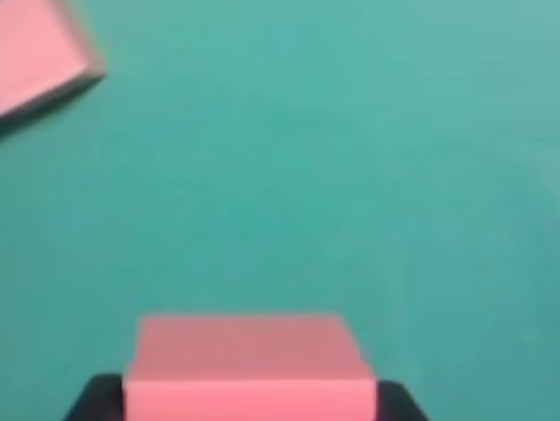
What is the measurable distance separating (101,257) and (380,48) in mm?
112

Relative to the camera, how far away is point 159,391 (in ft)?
0.343

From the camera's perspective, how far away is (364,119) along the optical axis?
276 mm

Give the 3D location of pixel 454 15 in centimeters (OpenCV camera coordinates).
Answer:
(5.4, -6.1, 27.1)

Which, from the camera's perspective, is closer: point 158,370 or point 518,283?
point 158,370

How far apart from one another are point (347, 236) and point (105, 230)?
7.8 cm

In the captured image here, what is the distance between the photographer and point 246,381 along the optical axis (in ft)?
0.348

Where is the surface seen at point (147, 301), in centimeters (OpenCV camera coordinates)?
(-4.3, 3.0, 28.2)

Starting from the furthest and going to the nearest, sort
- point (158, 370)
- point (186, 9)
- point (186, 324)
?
1. point (186, 9)
2. point (186, 324)
3. point (158, 370)

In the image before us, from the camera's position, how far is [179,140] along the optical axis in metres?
0.275

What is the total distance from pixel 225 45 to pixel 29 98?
6.4 cm

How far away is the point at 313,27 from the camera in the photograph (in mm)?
272

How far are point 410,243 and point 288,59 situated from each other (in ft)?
0.232

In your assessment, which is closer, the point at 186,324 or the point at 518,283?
the point at 186,324

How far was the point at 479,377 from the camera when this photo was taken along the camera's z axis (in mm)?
287

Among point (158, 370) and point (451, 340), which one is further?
point (451, 340)

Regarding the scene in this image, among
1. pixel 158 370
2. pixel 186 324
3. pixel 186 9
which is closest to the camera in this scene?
pixel 158 370

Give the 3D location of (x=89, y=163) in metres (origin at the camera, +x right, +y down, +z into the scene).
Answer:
(-0.061, -0.015, 0.276)

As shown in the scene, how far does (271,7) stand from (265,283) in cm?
8.8

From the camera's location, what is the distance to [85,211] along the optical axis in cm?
27.8

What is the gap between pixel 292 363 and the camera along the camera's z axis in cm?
11.3

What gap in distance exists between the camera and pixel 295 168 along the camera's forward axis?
0.277m
